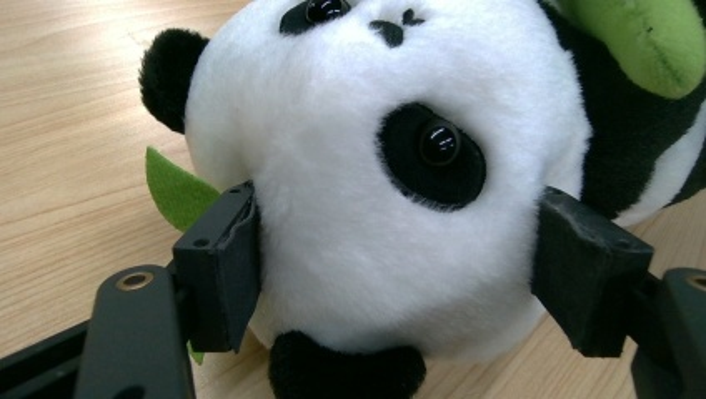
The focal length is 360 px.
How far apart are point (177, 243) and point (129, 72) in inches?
7.45

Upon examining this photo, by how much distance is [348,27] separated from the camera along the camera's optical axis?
8.8 centimetres

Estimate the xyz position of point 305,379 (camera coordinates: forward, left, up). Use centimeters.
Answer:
(7.9, 1.0, -3.9)

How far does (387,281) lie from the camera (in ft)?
0.285

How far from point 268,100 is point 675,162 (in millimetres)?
117

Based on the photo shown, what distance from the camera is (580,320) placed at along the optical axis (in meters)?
0.066

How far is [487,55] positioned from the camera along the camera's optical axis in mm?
85

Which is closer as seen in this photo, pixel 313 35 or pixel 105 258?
pixel 313 35

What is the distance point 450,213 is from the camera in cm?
8.7

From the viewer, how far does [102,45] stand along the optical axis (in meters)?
0.219

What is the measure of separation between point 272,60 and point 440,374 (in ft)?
0.415

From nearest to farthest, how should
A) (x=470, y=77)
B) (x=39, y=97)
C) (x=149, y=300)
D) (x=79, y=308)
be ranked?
1. (x=149, y=300)
2. (x=470, y=77)
3. (x=79, y=308)
4. (x=39, y=97)

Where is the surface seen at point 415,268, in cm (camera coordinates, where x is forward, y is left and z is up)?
(8.7, -1.5, -1.6)

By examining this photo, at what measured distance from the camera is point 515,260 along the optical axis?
7.5cm

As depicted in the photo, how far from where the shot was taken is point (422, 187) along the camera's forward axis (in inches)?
3.43

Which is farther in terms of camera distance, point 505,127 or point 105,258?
point 105,258

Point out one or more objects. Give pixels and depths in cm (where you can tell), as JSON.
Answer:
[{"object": "bright green felt leaf", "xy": [175, 188]}, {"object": "plush panda", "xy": [392, 192], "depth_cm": 8.6}]

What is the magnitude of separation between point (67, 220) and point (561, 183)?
18.3cm
